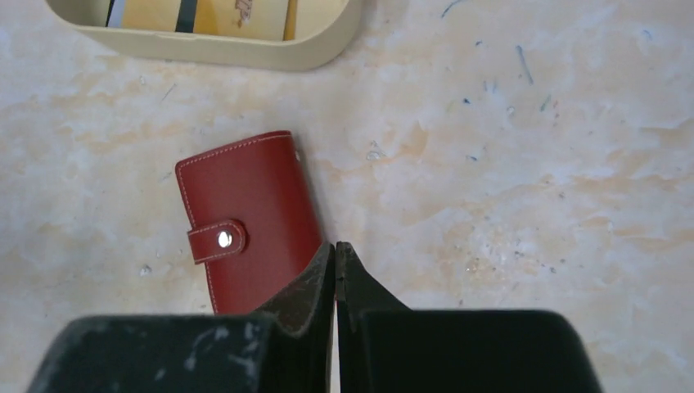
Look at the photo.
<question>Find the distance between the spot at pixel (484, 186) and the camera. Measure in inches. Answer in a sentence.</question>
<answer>In camera coordinates, the spot at pixel (484, 186) has a depth of 8.1 in.</answer>
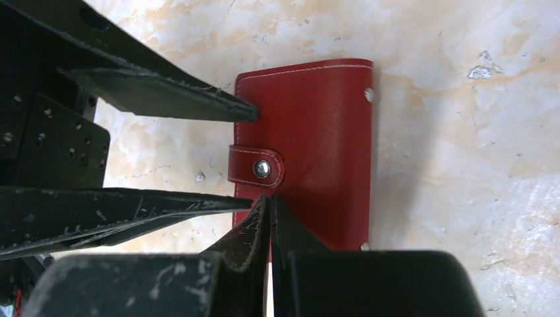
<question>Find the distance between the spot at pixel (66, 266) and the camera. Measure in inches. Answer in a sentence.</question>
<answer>In camera coordinates, the spot at pixel (66, 266) has a depth of 1.3 in.</answer>
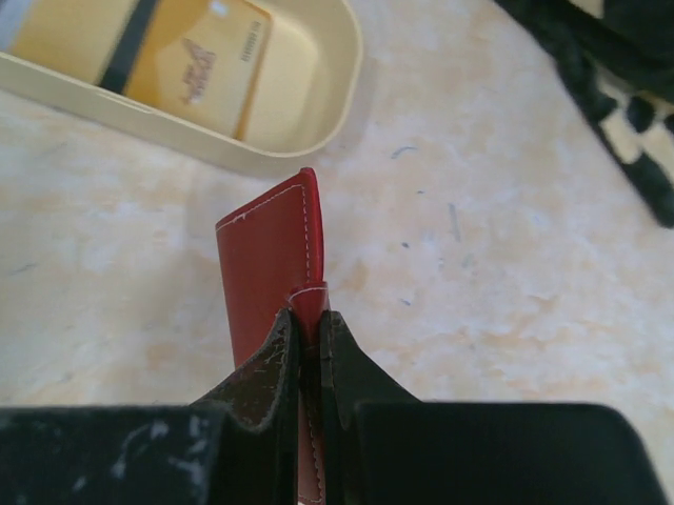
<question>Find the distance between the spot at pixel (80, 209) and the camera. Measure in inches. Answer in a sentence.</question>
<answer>In camera coordinates, the spot at pixel (80, 209) has a depth of 8.5 in.</answer>
